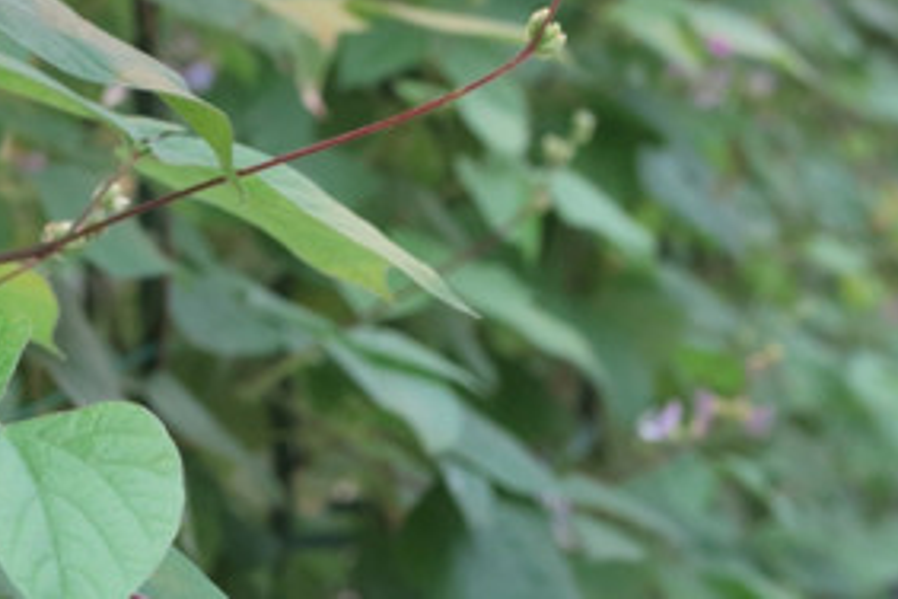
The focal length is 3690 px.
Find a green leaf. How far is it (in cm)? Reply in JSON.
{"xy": [297, 218], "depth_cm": 112.0}
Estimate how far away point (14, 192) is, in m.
1.62
